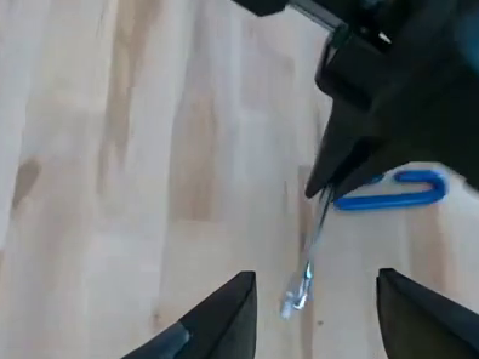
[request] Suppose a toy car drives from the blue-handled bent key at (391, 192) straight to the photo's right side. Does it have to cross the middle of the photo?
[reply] no
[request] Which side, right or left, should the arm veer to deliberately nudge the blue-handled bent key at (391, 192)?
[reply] right
